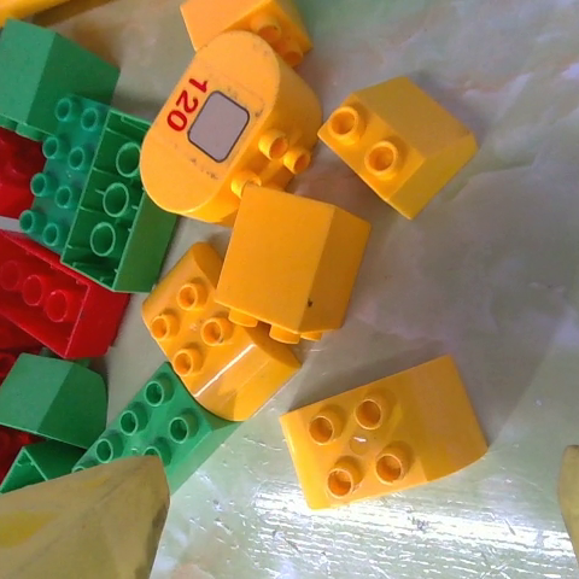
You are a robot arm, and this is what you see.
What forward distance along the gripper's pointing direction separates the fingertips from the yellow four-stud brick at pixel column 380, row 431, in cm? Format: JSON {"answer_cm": 3.8}
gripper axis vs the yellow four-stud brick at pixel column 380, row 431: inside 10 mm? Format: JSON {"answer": false}
